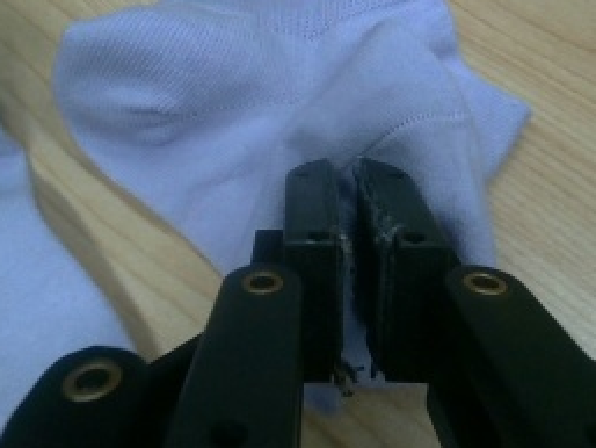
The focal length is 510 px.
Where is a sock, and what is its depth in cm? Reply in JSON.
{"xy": [228, 84], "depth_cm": 10.1}
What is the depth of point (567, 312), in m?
0.11
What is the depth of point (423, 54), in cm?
9.5
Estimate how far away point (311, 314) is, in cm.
7.4
